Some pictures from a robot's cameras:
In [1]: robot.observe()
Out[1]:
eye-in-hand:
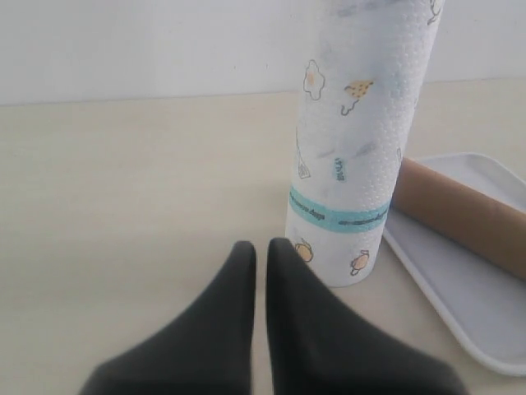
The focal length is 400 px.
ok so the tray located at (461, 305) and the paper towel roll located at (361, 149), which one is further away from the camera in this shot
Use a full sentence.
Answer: Measured from the camera, the farther of the tray located at (461, 305) and the paper towel roll located at (361, 149) is the tray.
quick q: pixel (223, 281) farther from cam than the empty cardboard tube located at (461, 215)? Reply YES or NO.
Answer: NO
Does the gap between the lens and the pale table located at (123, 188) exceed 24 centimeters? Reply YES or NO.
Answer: YES
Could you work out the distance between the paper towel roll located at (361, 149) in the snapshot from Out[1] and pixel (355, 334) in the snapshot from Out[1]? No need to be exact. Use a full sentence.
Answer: The distance of the paper towel roll located at (361, 149) in the snapshot from Out[1] from pixel (355, 334) in the snapshot from Out[1] is about 21 centimeters.
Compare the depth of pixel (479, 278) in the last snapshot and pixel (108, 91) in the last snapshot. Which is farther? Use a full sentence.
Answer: Between pixel (479, 278) in the last snapshot and pixel (108, 91) in the last snapshot, the more distant from the lens is pixel (108, 91) in the last snapshot.
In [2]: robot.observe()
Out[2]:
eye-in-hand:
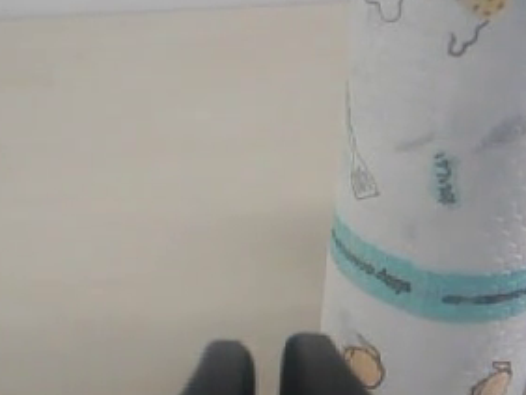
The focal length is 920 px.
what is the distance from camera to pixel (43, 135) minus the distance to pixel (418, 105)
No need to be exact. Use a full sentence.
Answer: How much farther pixel (43, 135) is than pixel (418, 105) from the camera: 25 centimeters.
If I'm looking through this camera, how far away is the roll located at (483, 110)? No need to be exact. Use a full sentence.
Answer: Relative to the camera, the roll located at (483, 110) sits at a depth of 26 centimeters.
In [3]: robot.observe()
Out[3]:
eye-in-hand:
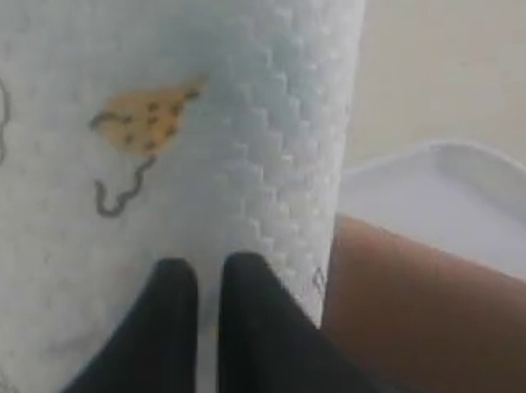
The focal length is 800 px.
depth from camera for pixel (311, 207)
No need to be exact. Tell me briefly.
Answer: Pixel (311, 207) appears at a camera distance of 15 centimeters.
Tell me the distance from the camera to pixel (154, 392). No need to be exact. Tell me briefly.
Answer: Measured from the camera, pixel (154, 392) is 8 centimeters away.
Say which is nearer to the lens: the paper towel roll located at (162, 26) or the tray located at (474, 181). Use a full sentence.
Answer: Measured from the camera, the closer of the paper towel roll located at (162, 26) and the tray located at (474, 181) is the paper towel roll.
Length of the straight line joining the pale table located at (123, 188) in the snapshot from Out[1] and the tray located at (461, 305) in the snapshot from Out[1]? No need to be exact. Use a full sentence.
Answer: The estimated distance from the tray located at (461, 305) in the snapshot from Out[1] to the pale table located at (123, 188) in the snapshot from Out[1] is 35 centimeters.
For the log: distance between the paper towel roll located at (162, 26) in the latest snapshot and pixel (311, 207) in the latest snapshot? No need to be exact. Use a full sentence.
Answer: A string stretched from the paper towel roll located at (162, 26) in the latest snapshot to pixel (311, 207) in the latest snapshot would measure 5 centimeters.
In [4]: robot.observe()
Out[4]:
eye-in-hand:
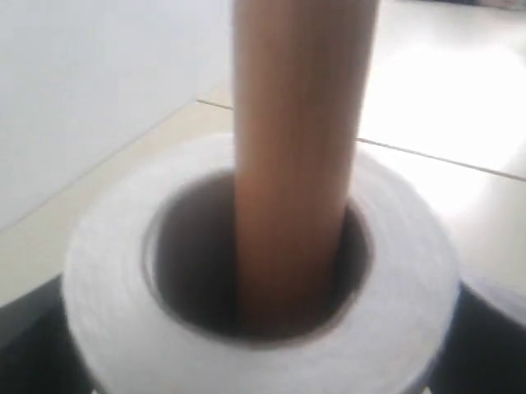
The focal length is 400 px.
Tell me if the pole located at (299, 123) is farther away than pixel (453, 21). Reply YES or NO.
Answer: NO
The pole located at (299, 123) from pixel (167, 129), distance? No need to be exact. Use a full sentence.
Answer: Measured point to point, the pole located at (299, 123) and pixel (167, 129) are 63 centimeters apart.
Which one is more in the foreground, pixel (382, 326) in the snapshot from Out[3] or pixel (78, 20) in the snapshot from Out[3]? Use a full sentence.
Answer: In the comparison between pixel (382, 326) in the snapshot from Out[3] and pixel (78, 20) in the snapshot from Out[3], the closer to the camera is pixel (78, 20) in the snapshot from Out[3].
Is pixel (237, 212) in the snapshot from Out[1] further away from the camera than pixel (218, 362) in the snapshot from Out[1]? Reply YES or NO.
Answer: YES
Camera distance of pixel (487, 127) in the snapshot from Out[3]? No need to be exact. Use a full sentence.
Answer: From the lens, pixel (487, 127) in the snapshot from Out[3] is about 46 centimeters away.
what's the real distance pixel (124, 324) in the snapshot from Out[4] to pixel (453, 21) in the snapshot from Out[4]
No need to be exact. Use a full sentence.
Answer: Measured in 3D, the distance from pixel (124, 324) in the snapshot from Out[4] to pixel (453, 21) in the snapshot from Out[4] is 137 centimeters.
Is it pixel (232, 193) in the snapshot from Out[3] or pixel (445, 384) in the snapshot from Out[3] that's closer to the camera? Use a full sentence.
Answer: Depth-wise, of pixel (232, 193) in the snapshot from Out[3] and pixel (445, 384) in the snapshot from Out[3], the nearer is pixel (232, 193) in the snapshot from Out[3].
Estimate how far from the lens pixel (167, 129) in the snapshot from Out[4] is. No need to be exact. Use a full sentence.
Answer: From where the picture was taken, pixel (167, 129) in the snapshot from Out[4] is about 67 centimeters away.
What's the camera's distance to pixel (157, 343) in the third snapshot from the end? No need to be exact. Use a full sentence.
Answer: The estimated depth of pixel (157, 343) in the third snapshot from the end from the camera is 38 centimeters.
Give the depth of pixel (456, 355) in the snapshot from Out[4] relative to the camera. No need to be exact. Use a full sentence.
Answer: The estimated depth of pixel (456, 355) in the snapshot from Out[4] from the camera is 8 centimeters.
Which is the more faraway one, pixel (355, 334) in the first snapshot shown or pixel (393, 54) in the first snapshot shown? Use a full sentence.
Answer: In terms of distance to the camera, between pixel (355, 334) in the first snapshot shown and pixel (393, 54) in the first snapshot shown the larger belongs to pixel (393, 54) in the first snapshot shown.
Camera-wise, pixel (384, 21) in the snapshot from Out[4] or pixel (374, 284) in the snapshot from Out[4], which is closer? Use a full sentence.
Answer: Between pixel (374, 284) in the snapshot from Out[4] and pixel (384, 21) in the snapshot from Out[4], the nearer to the camera turns out to be pixel (374, 284) in the snapshot from Out[4].
